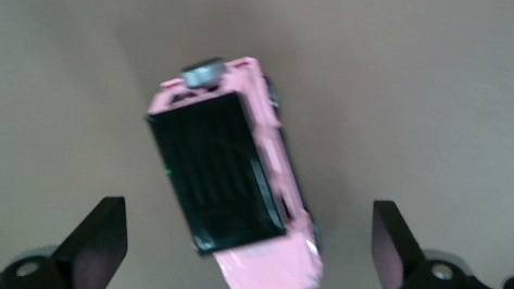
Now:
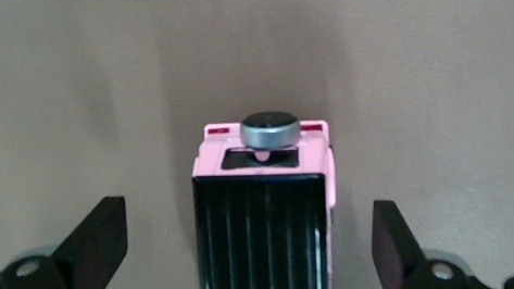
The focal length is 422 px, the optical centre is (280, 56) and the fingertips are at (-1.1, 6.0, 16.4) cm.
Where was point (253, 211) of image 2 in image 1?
[196, 130]
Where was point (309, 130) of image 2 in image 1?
[238, 67]
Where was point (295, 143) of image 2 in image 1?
[223, 77]
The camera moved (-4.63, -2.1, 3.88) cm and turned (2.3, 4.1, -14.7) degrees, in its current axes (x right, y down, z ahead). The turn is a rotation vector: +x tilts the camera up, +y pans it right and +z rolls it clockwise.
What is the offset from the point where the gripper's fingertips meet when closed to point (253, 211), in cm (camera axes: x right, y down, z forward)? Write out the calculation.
In image 1: (196, 130)
Lens distortion: small
With the camera's turn undone = (196, 130) rotated by (-2.3, -4.1, 14.7) degrees = (145, 121)
Parallax in x = 145 − 253 = -108 px
Pixels from centre = 145 − 280 = -135 px
Depth = (focal length × move right − pixels from centre × move ahead) / parallax = (422 × (-4.63) − (-135) × 3.88) / (-108) = (-1953.86 − (-523.8)) / (-108) = -1430.06 / (-108) = 13.2 cm
Right of the camera = (x − centre x) × depth / focal length = (253 − 280) × 13.2 / 422 = -0.8 cm
Down from the camera = (y − centre y) × depth / focal length = (211 − 56) × 13.2 / 422 = 4.8 cm
Offset = (right, down, depth) − fingertips = (-0.8, 4.8, 13.2) − (-1.1, 6.0, 16.4) = (0.3, -1.2, -3.2) cm
Between the fingers? maybe
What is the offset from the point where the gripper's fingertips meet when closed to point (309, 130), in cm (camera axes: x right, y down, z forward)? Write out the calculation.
In image 1: (238, 67)
Lens distortion: small
With the camera's turn undone = (238, 67) rotated by (-2.3, -4.1, 14.7) degrees = (204, 69)
Parallax in x = 204 − 309 = -105 px
Pixels from centre = 204 − 280 = -76 px
Depth = (focal length × move right − pixels from centre × move ahead) / parallax = (422 × (-4.63) − (-76) × 3.88) / (-105) = (-1953.86 − (-294.88)) / (-105) = -1658.98 / (-105) = 15.8 cm
Right of the camera = (x − centre x) × depth / focal length = (309 − 280) × 15.8 / 422 = 1.1 cm
Down from the camera = (y − centre y) × depth / focal length = (130 − 56) × 15.8 / 422 = 2.8 cm
Offset = (right, down, depth) − fingertips = (1.1, 2.8, 15.8) − (-1.1, 6.0, 16.4) = (2.2, -3.2, -0.6) cm
Between the fingers? no
